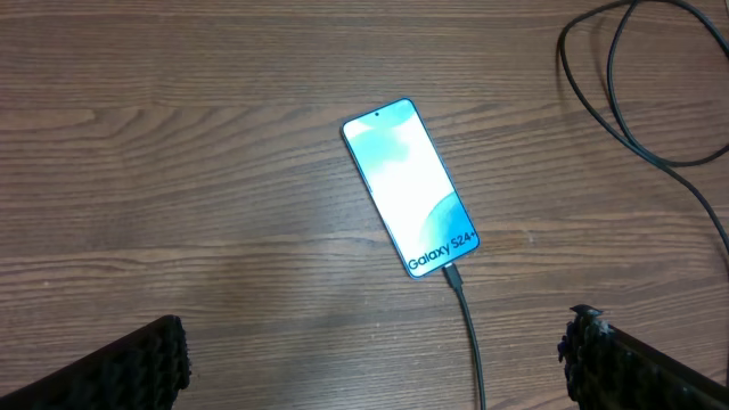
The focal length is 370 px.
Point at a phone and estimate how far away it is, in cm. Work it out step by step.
Pixel: (401, 165)
Edges: (374, 111), (447, 263)
Apparent size = sqrt((447 - 374)^2 + (263 - 111)^2) = 169 px
Actual size ≈ 15.6 cm
Depth = focal length * actual size / apparent size = 370 * 15.6 / 169 = 34.2 cm
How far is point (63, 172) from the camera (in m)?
0.31
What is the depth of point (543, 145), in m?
0.38
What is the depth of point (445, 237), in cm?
34.1
